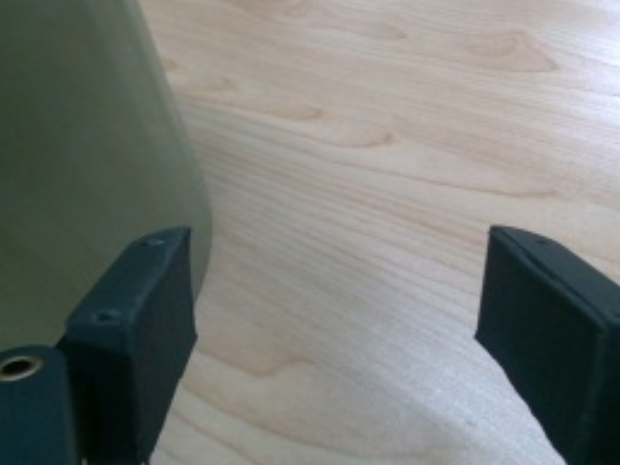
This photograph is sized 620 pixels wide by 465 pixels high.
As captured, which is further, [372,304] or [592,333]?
[372,304]

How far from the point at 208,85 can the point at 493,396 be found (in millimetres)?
182

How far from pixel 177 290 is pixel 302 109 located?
159 mm

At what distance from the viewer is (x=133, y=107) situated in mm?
141

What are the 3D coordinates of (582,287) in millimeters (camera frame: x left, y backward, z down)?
(-40, -78, 8)

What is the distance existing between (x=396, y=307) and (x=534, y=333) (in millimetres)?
94

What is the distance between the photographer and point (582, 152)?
0.654 ft

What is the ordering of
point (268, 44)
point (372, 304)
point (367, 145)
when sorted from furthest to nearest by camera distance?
point (268, 44), point (367, 145), point (372, 304)

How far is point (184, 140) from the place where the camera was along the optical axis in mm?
181

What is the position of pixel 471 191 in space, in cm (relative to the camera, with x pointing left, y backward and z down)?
(-6.0, -19.8, -1.5)

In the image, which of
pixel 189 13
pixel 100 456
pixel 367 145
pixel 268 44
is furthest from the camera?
pixel 189 13

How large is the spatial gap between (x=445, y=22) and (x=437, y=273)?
13.0 centimetres

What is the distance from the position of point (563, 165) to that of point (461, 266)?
0.190 feet

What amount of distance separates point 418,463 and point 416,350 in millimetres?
34

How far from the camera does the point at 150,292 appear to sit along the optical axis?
0.249 ft

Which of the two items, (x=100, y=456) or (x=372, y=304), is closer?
(x=100, y=456)

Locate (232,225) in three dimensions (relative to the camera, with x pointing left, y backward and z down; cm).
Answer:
(3.1, -20.7, -0.3)

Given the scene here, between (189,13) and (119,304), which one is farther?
(189,13)

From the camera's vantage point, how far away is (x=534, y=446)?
0.499 ft

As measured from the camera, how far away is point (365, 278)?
187 mm

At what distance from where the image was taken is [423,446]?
0.156m

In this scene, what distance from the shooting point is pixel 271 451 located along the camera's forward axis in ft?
0.531

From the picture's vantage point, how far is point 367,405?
165mm
